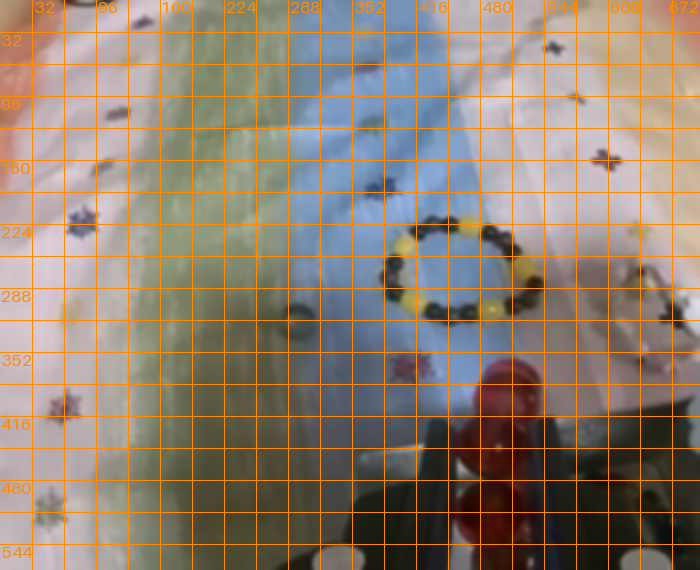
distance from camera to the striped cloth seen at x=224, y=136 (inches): 16.7
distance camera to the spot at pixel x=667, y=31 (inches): 18.0
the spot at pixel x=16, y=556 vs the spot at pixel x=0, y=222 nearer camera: spot at pixel x=16, y=556
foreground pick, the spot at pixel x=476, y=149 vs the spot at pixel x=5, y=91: spot at pixel x=476, y=149
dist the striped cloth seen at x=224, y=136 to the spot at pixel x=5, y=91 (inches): 9.3
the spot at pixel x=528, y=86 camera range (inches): 16.7
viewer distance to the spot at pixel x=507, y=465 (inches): 4.4
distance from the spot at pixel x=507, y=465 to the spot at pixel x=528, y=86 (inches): 14.5
